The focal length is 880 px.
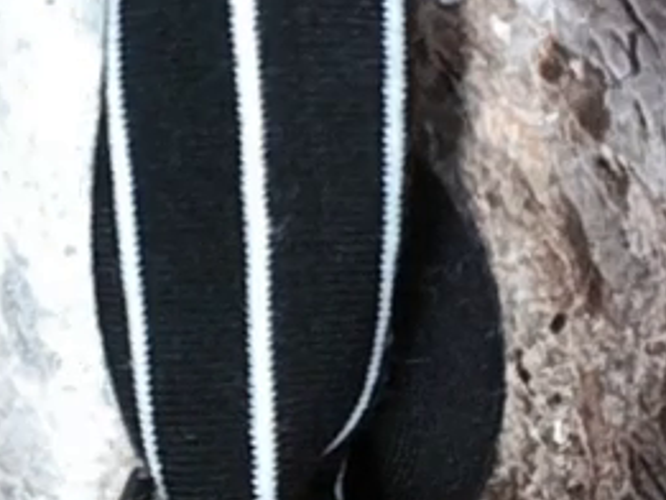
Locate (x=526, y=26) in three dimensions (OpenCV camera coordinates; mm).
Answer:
(21, -24, 91)

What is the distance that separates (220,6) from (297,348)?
28 mm

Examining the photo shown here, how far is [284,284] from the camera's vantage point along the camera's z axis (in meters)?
0.070

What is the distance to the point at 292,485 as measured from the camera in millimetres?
72

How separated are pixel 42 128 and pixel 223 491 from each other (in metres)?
0.047

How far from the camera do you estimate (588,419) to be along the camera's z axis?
0.097 m

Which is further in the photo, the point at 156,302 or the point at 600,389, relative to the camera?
the point at 600,389

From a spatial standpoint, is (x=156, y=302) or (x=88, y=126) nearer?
(x=156, y=302)

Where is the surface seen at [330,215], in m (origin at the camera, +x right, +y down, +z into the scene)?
(0.000, -0.003, 0.071)

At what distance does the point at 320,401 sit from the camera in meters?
0.072

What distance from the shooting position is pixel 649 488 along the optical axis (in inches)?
3.89

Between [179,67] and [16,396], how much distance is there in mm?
50

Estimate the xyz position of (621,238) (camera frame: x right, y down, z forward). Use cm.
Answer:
(3.2, -0.1, 9.4)

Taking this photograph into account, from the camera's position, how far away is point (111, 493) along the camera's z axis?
0.100m

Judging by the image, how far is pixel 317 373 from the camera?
0.072m

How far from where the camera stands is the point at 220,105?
0.068 meters

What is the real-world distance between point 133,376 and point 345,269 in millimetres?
20

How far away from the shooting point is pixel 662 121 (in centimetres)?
9.2

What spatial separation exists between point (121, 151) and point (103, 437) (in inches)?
1.66

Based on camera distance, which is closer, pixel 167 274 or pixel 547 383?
pixel 167 274

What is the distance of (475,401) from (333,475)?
0.019 m
